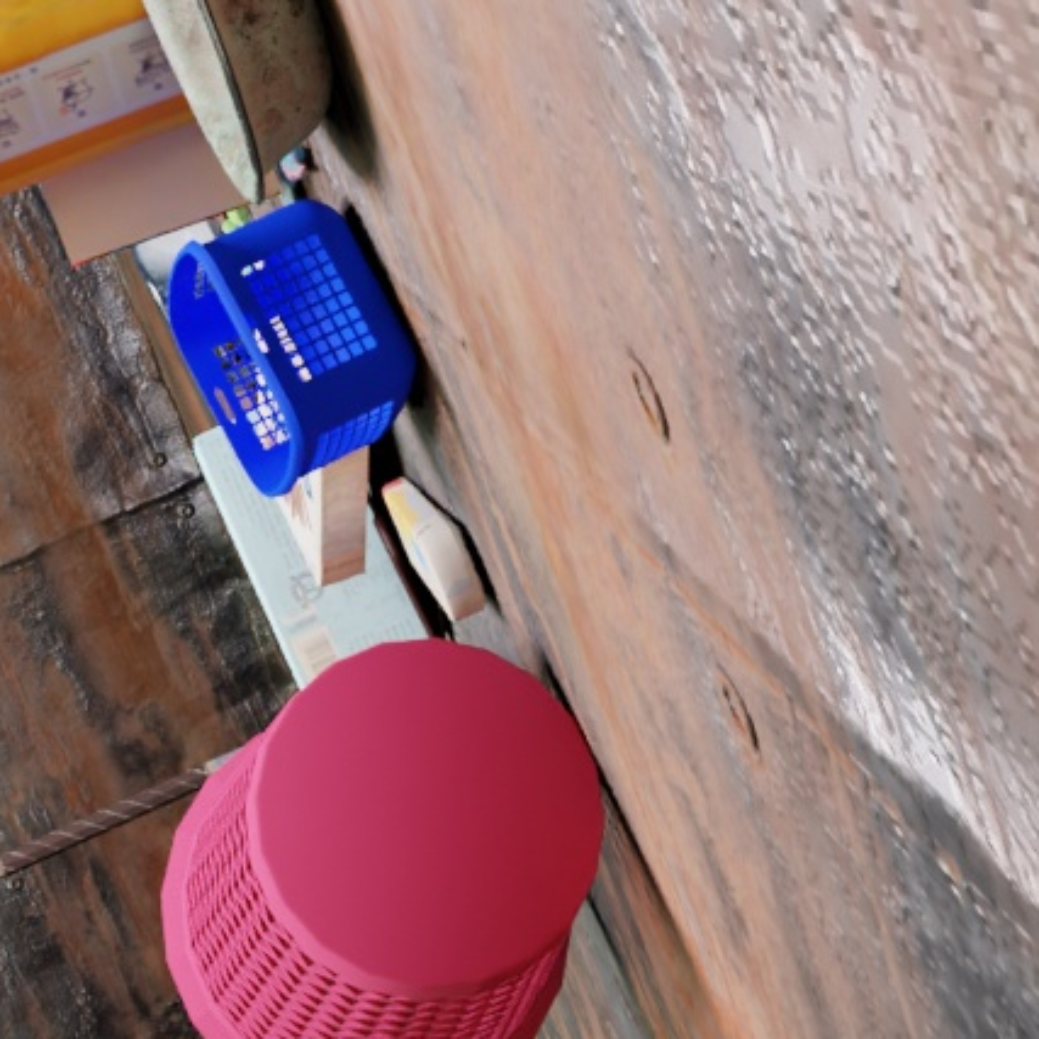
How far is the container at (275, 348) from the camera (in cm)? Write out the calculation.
Endpoints: (232, 230), (355, 453)
True size ≈ 9.6 cm
Size in pixels = √((355 − 232)² + (453 − 230)²) = 255 px
Focal length ≈ 2230 px
Distance from the camera = focal length × true size ÷ size in pixels = 2230 × 9.6 ÷ 255 = 84.0 cm
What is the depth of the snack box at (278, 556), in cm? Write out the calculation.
Endpoints: (206, 429), (317, 675)
True size ≈ 14.0 cm
Size in pixels = √((317 − 206)² + (675 − 429)²) = 270 px
Distance from the camera = focal length × true size ÷ size in pixels = 2230 × 14.0 ÷ 270 = 115.6 cm
